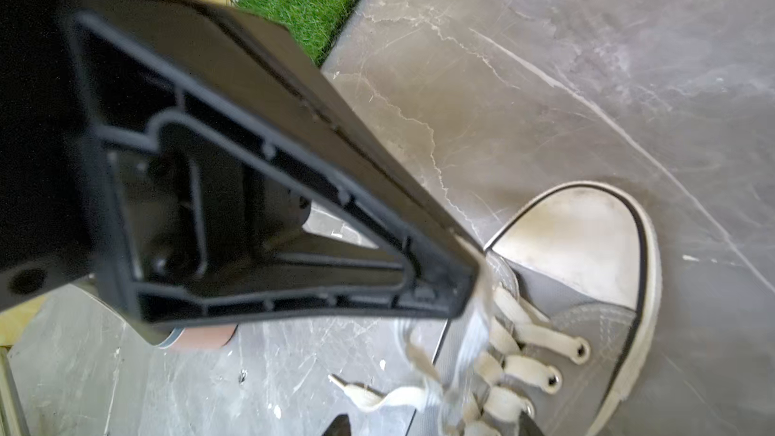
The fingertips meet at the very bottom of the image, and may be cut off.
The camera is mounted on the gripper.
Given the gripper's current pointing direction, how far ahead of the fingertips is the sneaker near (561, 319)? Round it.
Close to 5 centimeters.
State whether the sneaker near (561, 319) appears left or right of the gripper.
Right.
